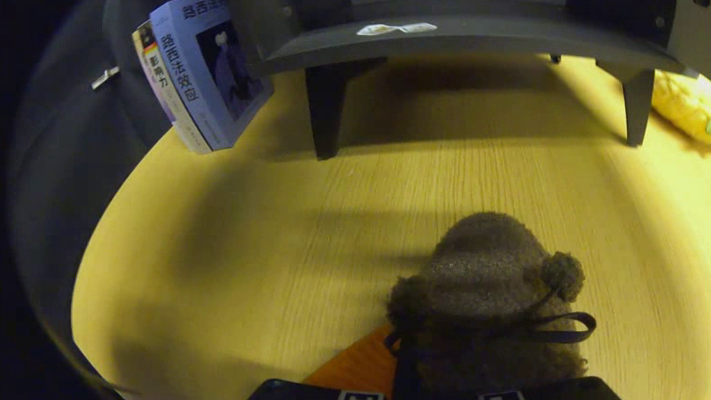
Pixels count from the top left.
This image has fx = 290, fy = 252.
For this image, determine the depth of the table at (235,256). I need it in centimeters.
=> 23.2 centimeters.
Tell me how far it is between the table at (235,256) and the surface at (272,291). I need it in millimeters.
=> 54 millimeters.
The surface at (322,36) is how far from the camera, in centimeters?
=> 20.2 centimeters.
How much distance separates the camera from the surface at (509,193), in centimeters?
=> 20.2 centimeters.
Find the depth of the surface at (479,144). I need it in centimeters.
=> 24.2 centimeters.
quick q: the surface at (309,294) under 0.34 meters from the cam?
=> Yes.
